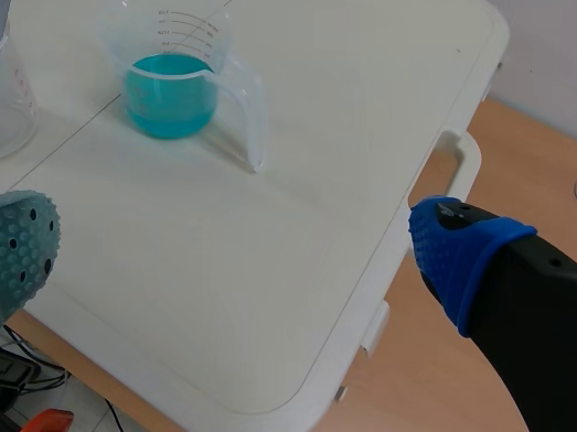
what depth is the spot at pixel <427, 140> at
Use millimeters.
The spot at pixel <427, 140> sits about 409 mm away.
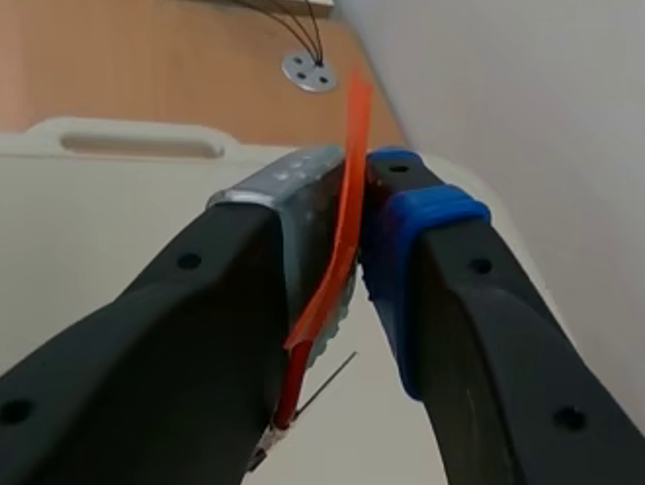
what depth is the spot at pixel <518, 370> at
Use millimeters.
The spot at pixel <518, 370> sits about 72 mm away.
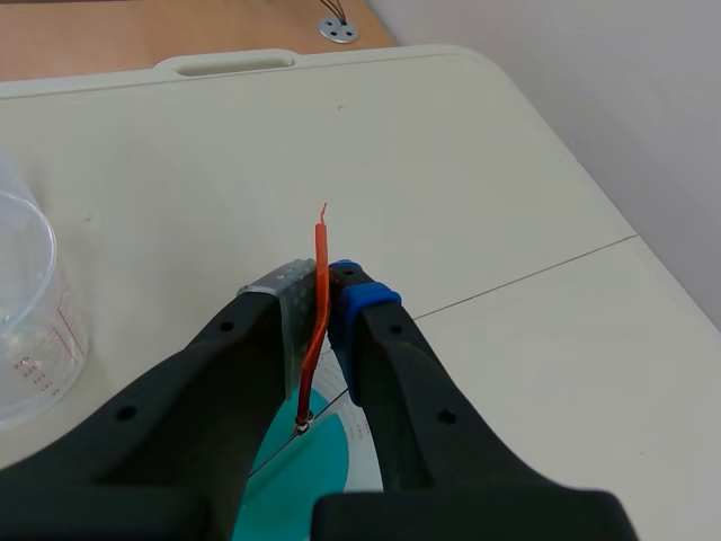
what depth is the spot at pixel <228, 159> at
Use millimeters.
The spot at pixel <228, 159> sits about 334 mm away.
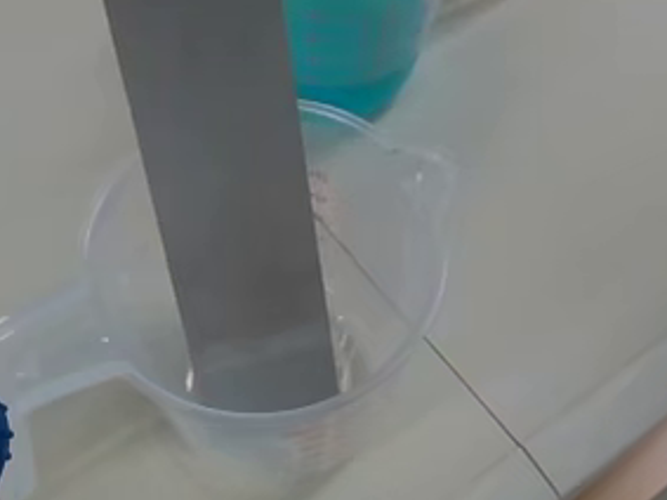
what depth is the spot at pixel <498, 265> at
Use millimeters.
The spot at pixel <498, 265> sits about 345 mm away.
